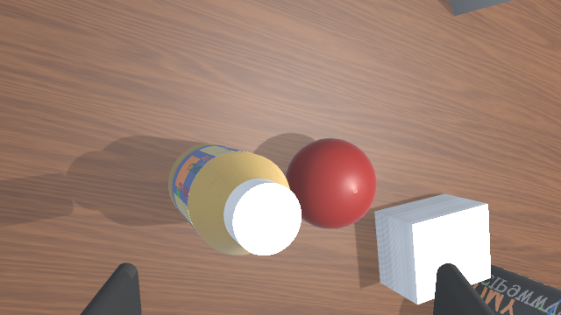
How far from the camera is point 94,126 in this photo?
23.7cm

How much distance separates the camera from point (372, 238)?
319 millimetres

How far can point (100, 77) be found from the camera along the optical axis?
23.6 centimetres

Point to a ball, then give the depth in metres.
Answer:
(332, 183), 0.239 metres

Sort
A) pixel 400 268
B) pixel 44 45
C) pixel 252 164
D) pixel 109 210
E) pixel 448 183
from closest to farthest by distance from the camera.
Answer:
1. pixel 252 164
2. pixel 44 45
3. pixel 109 210
4. pixel 400 268
5. pixel 448 183

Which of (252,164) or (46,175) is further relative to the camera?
(46,175)

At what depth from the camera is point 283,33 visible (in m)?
0.28

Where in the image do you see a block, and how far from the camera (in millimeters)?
(431, 243), 284 millimeters

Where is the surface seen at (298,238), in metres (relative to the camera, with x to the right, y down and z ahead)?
(0.012, 0.056, 0.294)

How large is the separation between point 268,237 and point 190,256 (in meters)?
0.11

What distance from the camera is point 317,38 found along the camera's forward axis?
28.6cm

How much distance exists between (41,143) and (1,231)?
5.0 cm

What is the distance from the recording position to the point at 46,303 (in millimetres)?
235

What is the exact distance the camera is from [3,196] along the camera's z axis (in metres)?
0.22

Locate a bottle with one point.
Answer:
[235, 199]

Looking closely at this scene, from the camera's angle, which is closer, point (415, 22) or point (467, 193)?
point (415, 22)

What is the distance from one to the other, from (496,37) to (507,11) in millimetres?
24

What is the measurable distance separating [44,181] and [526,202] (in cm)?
38.1

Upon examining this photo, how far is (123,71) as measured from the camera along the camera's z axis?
0.24 meters

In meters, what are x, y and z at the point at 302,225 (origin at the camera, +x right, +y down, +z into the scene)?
(0.015, 0.047, 0.295)
